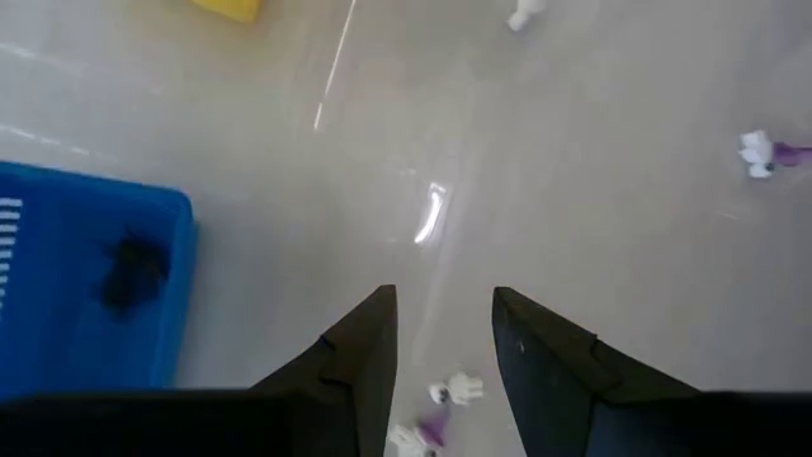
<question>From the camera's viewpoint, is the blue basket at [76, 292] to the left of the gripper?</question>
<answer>yes</answer>
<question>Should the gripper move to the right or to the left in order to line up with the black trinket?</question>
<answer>left</answer>
